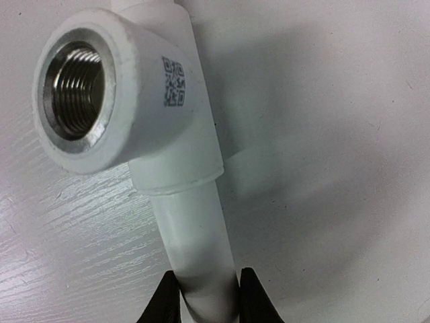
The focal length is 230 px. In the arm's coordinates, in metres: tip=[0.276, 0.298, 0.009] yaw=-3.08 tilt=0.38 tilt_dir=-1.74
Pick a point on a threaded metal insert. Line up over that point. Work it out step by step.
Threaded metal insert: pixel (77, 88)
Going straight down, the gripper lands at: (215, 278)
Offset right in the picture ≈ -0.038 m
Offset up in the picture ≈ 0.073 m
Picture right, in the arm's axes = (cos(yaw), sin(yaw)) = (cos(-3.08), sin(-3.08)) = (-0.998, -0.062)
Picture up, in the arm's axes = (-sin(yaw), cos(yaw)) = (0.062, -0.998)
Move = offset right × picture right + offset up × picture up = -0.038 × (-0.998, -0.062) + 0.073 × (0.062, -0.998) = (0.042, -0.070) m
Goal = tip + move = (0.276, 0.298) + (0.042, -0.070) = (0.318, 0.228) m
Distance to move = √(0.042² + (-0.070)²) = 0.082 m
Lined up before moving (within 0.02 m)? 0.082 ≥ 0.02, so no
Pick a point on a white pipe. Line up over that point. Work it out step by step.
White pipe: pixel (191, 229)
Going straight down, the gripper lands at: (215, 278)
Offset right in the picture ≈ -0.009 m
Offset up in the picture ≈ 0.030 m
Picture right, in the arm's axes = (cos(yaw), sin(yaw)) = (cos(-3.08), sin(-3.08)) = (-0.998, -0.062)
Picture up, in the arm's axes = (-sin(yaw), cos(yaw)) = (0.062, -0.998)
Move = offset right × picture right + offset up × picture up = -0.009 × (-0.998, -0.062) + 0.030 × (0.062, -0.998) = (0.011, -0.029) m
Goal = tip + move = (0.276, 0.298) + (0.011, -0.029) = (0.287, 0.269) m
Distance to move = √(0.011² + (-0.029)²) = 0.031 m
Lined up before moving (within 0.02 m)? 0.031 ≥ 0.02, so no
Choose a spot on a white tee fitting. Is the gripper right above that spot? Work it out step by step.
White tee fitting: pixel (128, 94)
Going straight down, the gripper lands at: (215, 278)
Offset right in the picture ≈ -0.021 m
Offset up in the picture ≈ 0.068 m
Picture right, in the arm's axes = (cos(yaw), sin(yaw)) = (cos(-3.08), sin(-3.08)) = (-0.998, -0.062)
Picture up, in the arm's axes = (-sin(yaw), cos(yaw)) = (0.062, -0.998)
Move = offset right × picture right + offset up × picture up = -0.021 × (-0.998, -0.062) + 0.068 × (0.062, -0.998) = (0.025, -0.067) m
Goal = tip + move = (0.276, 0.298) + (0.025, -0.067) = (0.301, 0.231) m
Distance to move = √(0.025² + (-0.067)²) = 0.072 m
Lined up (within 0.02 m)? 0.072 ≥ 0.02, so no
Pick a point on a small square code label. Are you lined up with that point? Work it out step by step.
Small square code label: pixel (173, 89)
Going straight down, the gripper lands at: (215, 278)
Offset right in the picture ≈ -0.014 m
Offset up in the picture ≈ 0.072 m
Picture right, in the arm's axes = (cos(yaw), sin(yaw)) = (cos(-3.08), sin(-3.08)) = (-0.998, -0.062)
Picture up, in the arm's axes = (-sin(yaw), cos(yaw)) = (0.062, -0.998)
Move = offset right × picture right + offset up × picture up = -0.014 × (-0.998, -0.062) + 0.072 × (0.062, -0.998) = (0.018, -0.071) m
Goal = tip + move = (0.276, 0.298) + (0.018, -0.071) = (0.294, 0.227) m
Distance to move = √(0.018² + (-0.071)²) = 0.073 m
Lined up (within 0.02 m)? 0.073 ≥ 0.02, so no
